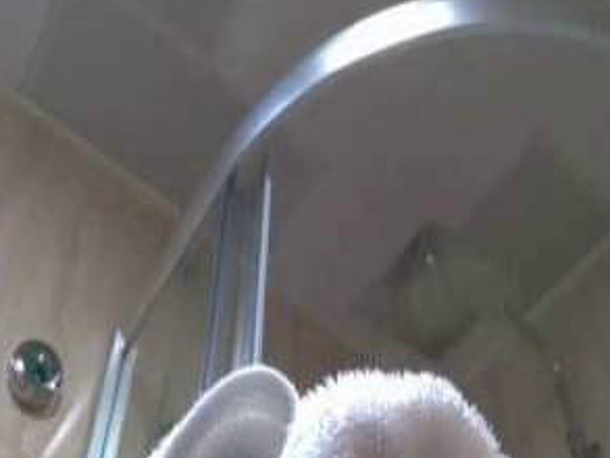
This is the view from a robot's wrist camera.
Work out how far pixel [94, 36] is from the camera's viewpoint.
130.2cm
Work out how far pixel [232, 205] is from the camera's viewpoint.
97.9cm
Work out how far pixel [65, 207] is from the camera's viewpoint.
131.8cm
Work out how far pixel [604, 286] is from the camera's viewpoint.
148.8cm
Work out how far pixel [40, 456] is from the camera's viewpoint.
102.8cm
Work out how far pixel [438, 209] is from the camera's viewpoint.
146.9cm
